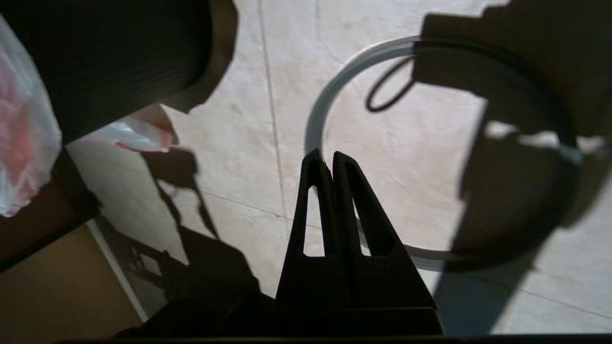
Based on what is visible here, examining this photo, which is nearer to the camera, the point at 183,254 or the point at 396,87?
the point at 396,87

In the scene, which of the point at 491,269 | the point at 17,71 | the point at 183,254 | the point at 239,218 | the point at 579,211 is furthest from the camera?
the point at 183,254

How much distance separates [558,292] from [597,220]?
0.098 metres

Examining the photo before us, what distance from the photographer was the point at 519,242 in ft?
1.021

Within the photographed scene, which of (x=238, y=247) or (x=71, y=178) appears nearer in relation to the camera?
(x=238, y=247)

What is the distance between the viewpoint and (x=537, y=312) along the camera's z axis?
0.341 metres

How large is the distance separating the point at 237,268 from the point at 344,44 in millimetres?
479

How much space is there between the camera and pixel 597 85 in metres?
0.223

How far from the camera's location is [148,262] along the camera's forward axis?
2.753ft

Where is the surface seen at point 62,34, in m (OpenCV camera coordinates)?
(-0.180, -0.101, 0.224)

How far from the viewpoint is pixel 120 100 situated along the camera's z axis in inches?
11.93

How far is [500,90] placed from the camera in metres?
0.254

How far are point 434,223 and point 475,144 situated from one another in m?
0.105

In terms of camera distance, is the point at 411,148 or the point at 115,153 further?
the point at 115,153

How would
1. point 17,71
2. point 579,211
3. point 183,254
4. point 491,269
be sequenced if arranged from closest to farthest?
point 17,71, point 579,211, point 491,269, point 183,254

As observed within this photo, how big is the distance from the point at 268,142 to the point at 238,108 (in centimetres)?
5.9

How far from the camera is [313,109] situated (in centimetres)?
35.0

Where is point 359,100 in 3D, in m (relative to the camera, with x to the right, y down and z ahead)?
(0.054, -0.074, 0.318)

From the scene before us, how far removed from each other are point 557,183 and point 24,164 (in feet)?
1.428

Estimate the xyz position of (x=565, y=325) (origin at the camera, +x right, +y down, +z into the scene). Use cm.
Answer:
(28.3, 16.9, 33.3)

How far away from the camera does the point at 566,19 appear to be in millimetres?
214

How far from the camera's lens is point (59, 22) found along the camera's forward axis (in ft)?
0.721

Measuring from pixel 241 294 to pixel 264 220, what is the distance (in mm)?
222
